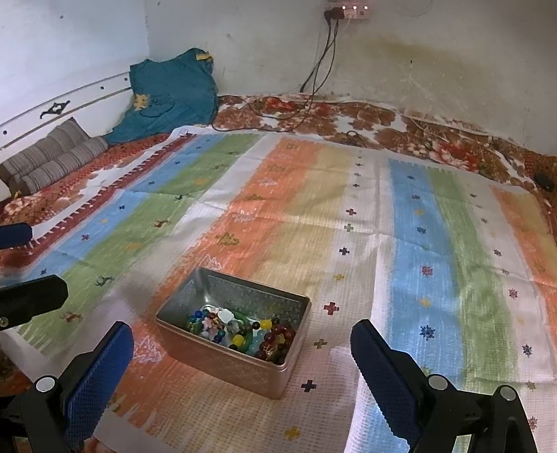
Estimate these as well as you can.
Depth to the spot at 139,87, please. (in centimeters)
Roughly 107.6 centimeters from the viewpoint.

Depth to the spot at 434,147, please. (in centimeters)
Roughly 81.7 centimeters from the viewpoint.

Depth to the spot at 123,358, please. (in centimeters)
Roughly 8.9 centimeters from the viewpoint.

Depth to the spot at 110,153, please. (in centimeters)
Roughly 81.5 centimeters from the viewpoint.

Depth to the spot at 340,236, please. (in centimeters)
Roughly 46.8 centimeters from the viewpoint.

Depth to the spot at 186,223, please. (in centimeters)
Roughly 49.5 centimeters from the viewpoint.

